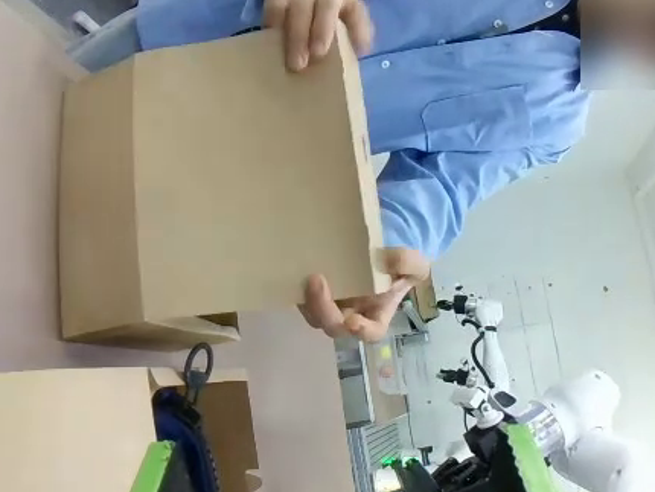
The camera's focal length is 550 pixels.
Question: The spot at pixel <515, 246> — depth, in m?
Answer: 3.791m

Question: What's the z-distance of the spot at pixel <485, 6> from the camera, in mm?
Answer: 573mm

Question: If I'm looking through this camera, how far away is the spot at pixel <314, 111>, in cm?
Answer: 41.9cm

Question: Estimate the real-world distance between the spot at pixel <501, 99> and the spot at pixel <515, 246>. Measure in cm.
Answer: 337.9cm

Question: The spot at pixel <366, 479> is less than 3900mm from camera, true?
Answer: Yes

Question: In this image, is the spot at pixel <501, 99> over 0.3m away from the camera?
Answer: Yes

